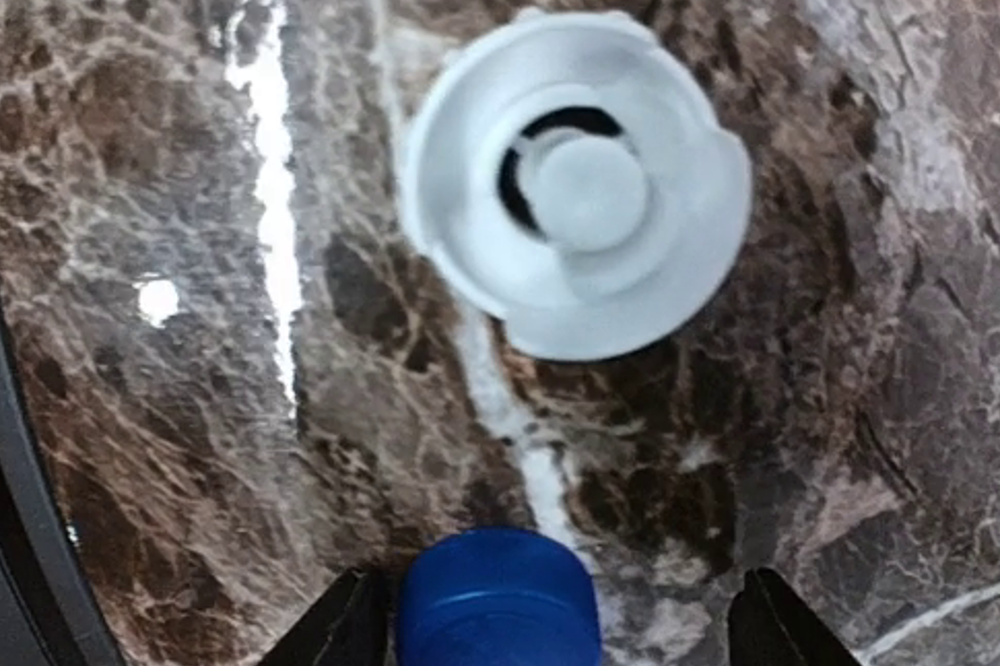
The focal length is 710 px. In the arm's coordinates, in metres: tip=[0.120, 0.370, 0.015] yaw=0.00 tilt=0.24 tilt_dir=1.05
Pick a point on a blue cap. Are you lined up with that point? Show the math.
Blue cap: at (500, 623)
Spot straight below the gripper: (560, 605)
Offset right in the picture ~ -0.009 m
Offset up in the picture ~ 0.005 m (measured in the arm's xy plane; from this camera angle, the point appears below the landing spot)
Picture right, in the arm's axes = (cos(yaw), sin(yaw)) = (cos(0.00), sin(0.00)) = (1.000, 0.000)
Picture up, in the arm's axes = (-sin(yaw), cos(yaw)) = (0.000, 1.000)
Move = offset right * picture right + offset up * picture up = -0.009 * (1.000, 0.000) + 0.005 * (0.000, 1.000) = (-0.009, 0.005) m
Target = tip + move = (0.120, 0.370) + (-0.009, 0.005) = (0.111, 0.375) m
Length of the move = sqrt((-0.009)**2 + 0.005**2) = 0.010 m
Lined up (within 0.02 m)? 0.010 < 0.02, so yes
